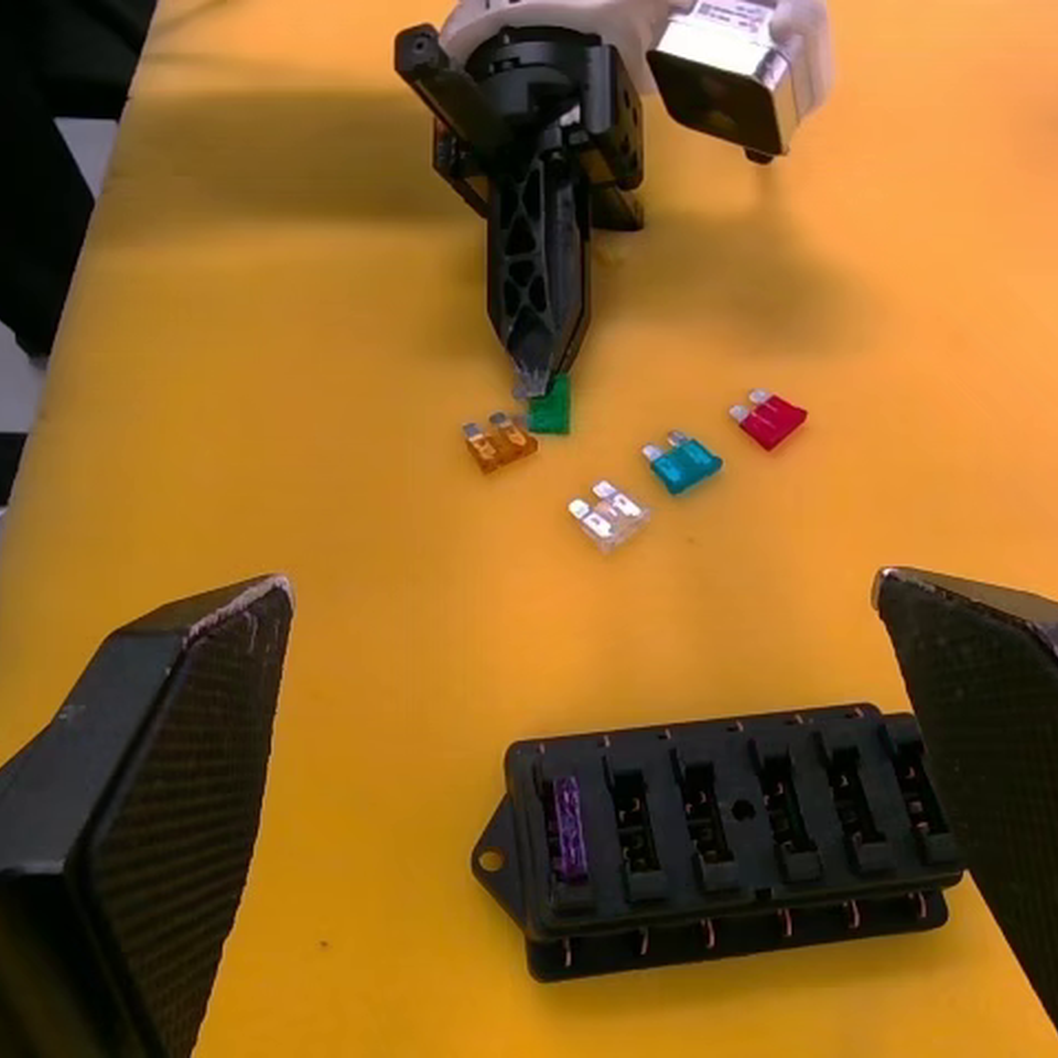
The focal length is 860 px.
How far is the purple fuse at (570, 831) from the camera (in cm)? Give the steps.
True size ≈ 1.9 cm
Edge pixels: (567, 779), (573, 880)
Size in pixels = √((573 − 567)² + (880 − 779)²) = 101 px
Distance from the camera = focal length × true size / size in pixels = 860 × 1.9 / 101 = 16.2 cm
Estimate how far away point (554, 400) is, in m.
0.262
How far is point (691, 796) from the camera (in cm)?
18.0
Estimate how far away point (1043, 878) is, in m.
0.073
